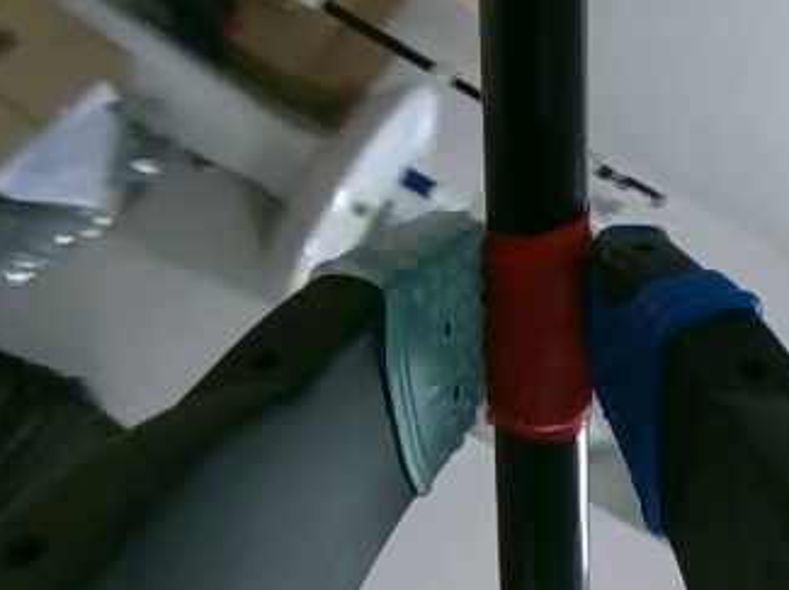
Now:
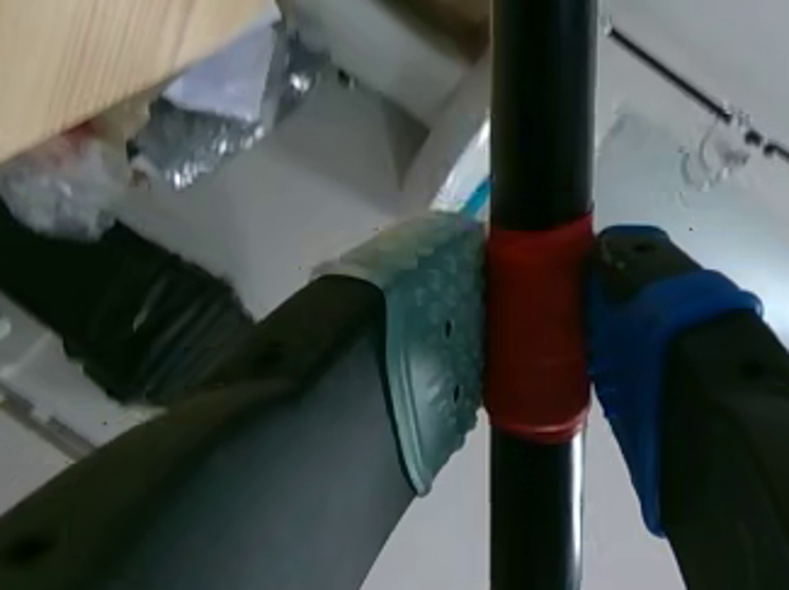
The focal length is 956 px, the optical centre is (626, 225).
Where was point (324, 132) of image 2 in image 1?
[176, 216]
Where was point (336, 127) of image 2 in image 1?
[191, 212]
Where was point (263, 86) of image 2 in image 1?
[103, 172]
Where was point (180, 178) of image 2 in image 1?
[18, 274]
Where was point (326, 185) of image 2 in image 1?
[185, 273]
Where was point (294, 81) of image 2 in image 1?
[141, 166]
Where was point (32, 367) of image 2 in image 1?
out of view
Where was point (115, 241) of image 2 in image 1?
out of view
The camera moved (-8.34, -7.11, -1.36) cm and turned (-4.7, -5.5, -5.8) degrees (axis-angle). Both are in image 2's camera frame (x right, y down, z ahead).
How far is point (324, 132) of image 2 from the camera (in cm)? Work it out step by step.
In image 1: (176, 216)
Lens distortion: small
Without the rotation = (176, 216) rotated by (4.7, 5.5, 5.8) degrees = (288, 100)
Disparity in x = 288 - 324 = -36 px
Pixels from centre = 288 - 626 = -338 px
Depth = (focal length * move right - pixels from centre * move ahead) / disparity = (956 * (-8.34) - (-338) * (-1.36)) / (-36) = (-7973.04 - 459.68) / (-36) = -8432.72 / (-36) = 234.2 cm
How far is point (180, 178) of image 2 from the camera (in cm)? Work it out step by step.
In image 1: (18, 274)
Lens distortion: too large to triangulate
Depth by eye ≈ 191.4 cm
